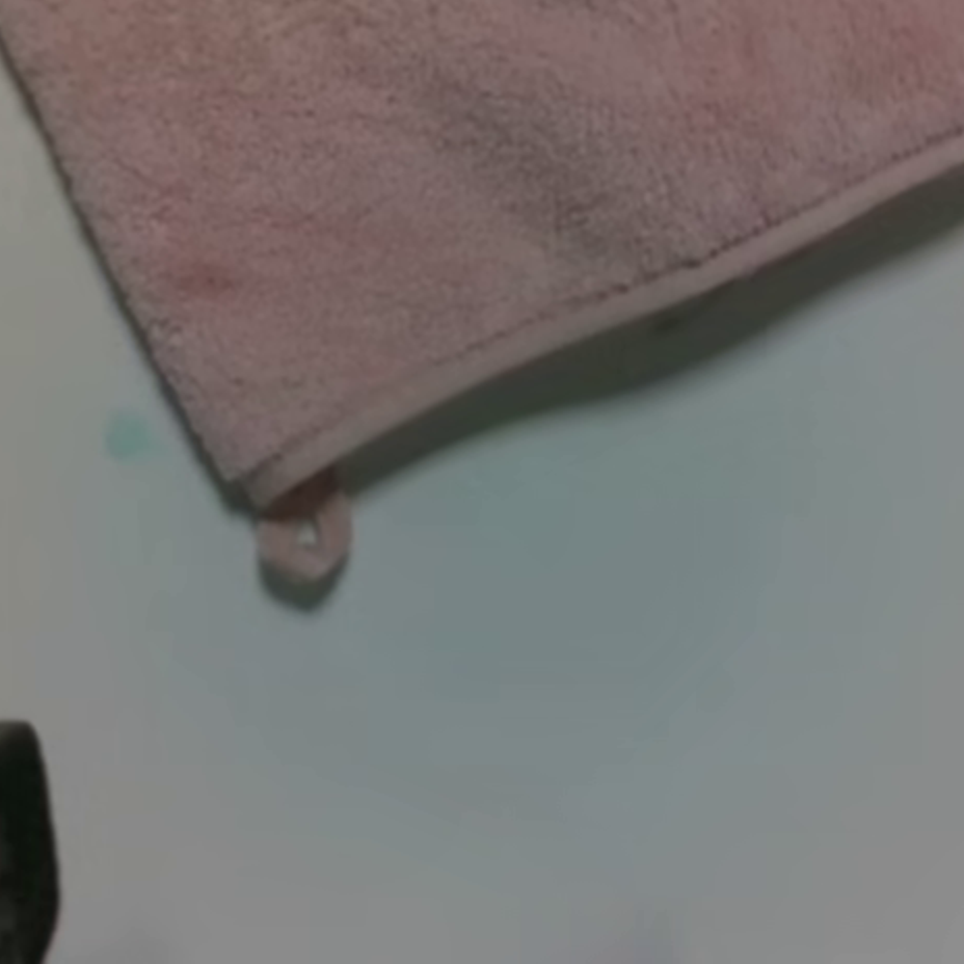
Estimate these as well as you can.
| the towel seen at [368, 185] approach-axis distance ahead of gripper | 137 millimeters. |
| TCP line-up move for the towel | 28 millimeters left, 34 millimeters up. |
